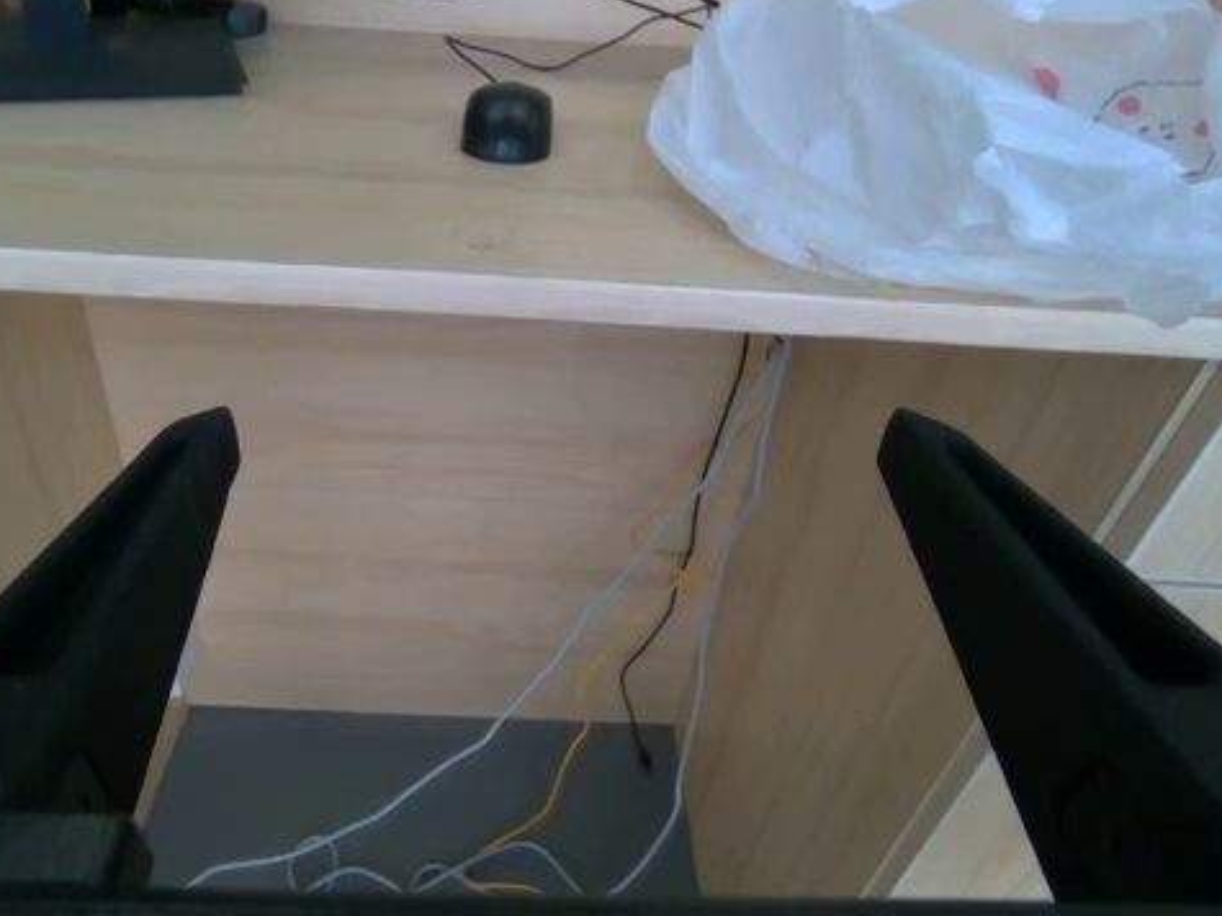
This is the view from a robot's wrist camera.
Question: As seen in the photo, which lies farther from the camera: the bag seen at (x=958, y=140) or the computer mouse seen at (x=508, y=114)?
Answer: The computer mouse is the farther one.

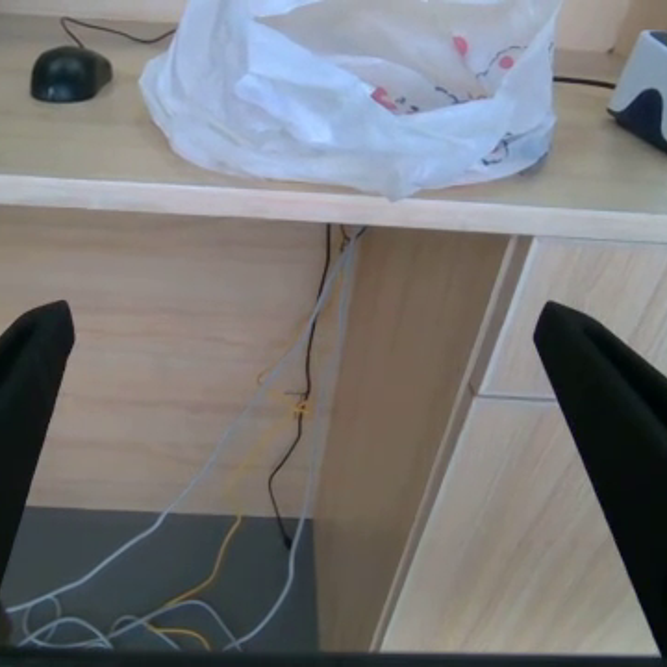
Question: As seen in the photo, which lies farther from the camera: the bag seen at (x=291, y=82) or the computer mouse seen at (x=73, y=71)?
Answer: The computer mouse is the farther one.

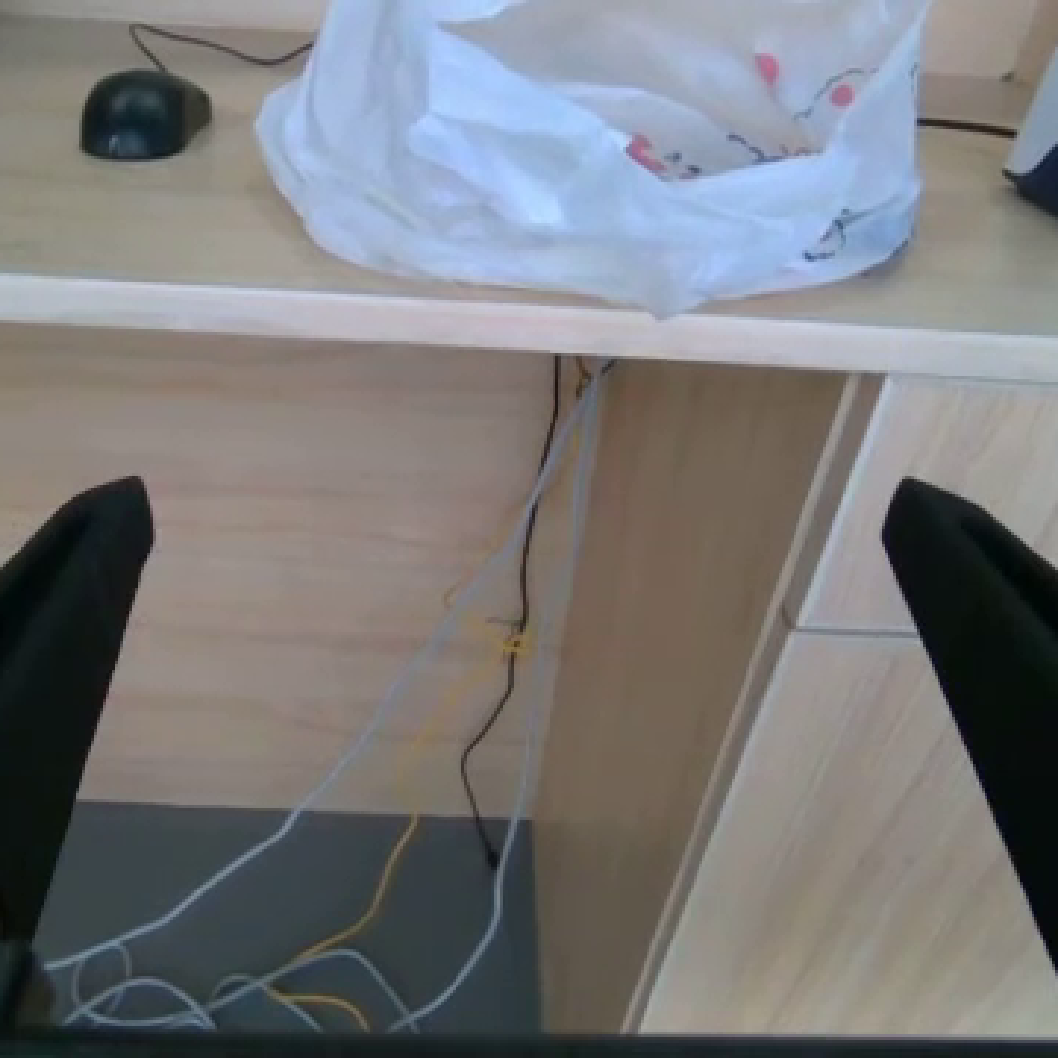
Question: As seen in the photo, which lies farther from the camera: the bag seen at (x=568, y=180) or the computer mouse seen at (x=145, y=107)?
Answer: The computer mouse is the farther one.

